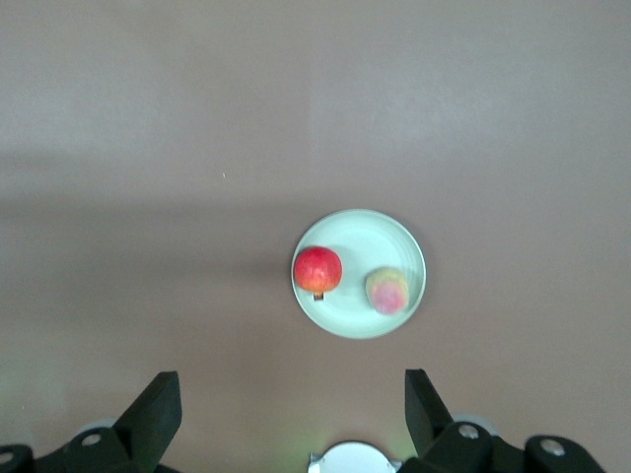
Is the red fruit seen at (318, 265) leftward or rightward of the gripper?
The answer is right.

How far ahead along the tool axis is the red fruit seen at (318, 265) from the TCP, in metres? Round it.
About 0.44 metres.

